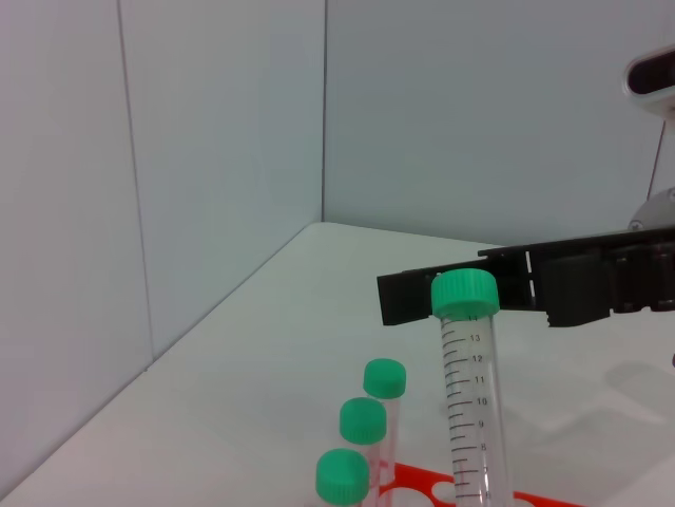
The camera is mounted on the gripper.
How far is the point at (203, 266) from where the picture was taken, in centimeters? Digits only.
55.4
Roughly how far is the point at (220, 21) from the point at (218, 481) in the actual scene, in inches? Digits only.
13.7
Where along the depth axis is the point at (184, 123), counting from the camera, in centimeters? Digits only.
48.9
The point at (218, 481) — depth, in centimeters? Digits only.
39.4
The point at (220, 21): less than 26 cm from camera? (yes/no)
No
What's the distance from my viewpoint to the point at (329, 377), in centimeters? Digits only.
49.9
